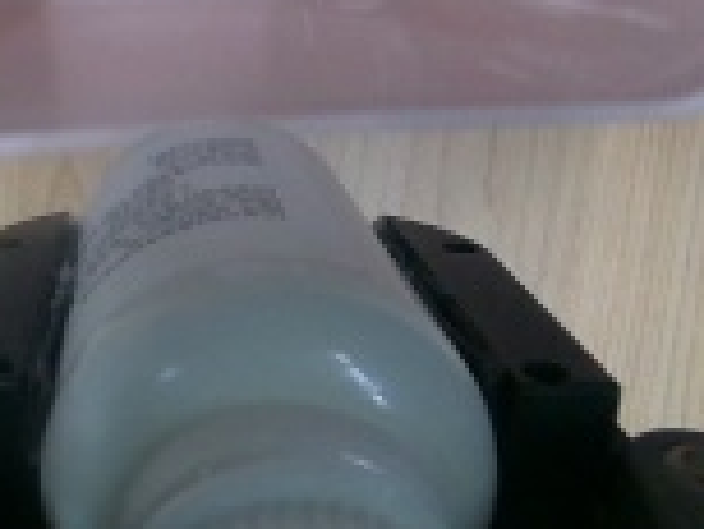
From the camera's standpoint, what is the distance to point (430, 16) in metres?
0.271

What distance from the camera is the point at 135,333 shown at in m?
0.070

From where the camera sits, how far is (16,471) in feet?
0.238

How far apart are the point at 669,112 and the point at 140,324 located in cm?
13.8

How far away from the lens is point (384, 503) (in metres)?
0.065

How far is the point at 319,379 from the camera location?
0.227ft

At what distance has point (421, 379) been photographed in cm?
7.3

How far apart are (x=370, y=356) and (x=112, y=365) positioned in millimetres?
18

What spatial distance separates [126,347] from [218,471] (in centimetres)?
1.2

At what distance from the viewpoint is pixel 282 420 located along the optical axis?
67 millimetres

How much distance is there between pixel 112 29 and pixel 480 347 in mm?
188

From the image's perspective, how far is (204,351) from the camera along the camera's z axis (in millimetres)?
68

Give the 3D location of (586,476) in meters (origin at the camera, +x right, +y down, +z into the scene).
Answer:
(0.017, 0.016, 0.082)

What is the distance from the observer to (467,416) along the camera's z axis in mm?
75

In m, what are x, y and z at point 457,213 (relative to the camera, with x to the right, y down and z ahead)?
(0.030, -0.016, 0.320)

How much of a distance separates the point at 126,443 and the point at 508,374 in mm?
30

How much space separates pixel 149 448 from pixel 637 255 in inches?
11.80

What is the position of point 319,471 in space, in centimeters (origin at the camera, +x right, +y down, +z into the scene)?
(-0.2, 1.3, 6.4)
